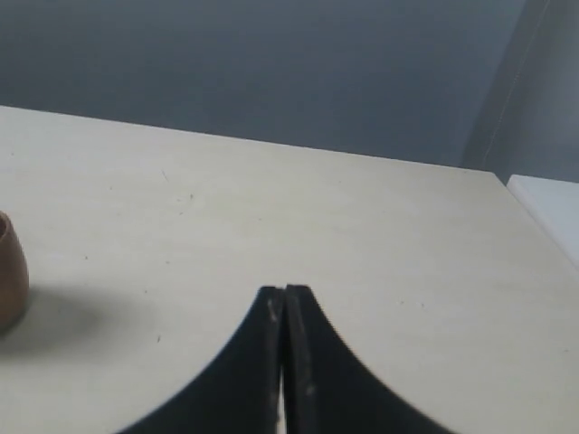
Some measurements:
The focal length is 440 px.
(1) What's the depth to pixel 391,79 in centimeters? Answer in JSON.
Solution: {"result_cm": 84.6}
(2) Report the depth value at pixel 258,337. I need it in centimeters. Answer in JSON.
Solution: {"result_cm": 8.8}
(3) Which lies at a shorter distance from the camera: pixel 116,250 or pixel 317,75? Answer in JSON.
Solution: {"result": "pixel 116,250"}
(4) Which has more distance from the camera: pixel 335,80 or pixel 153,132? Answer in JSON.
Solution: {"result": "pixel 335,80"}
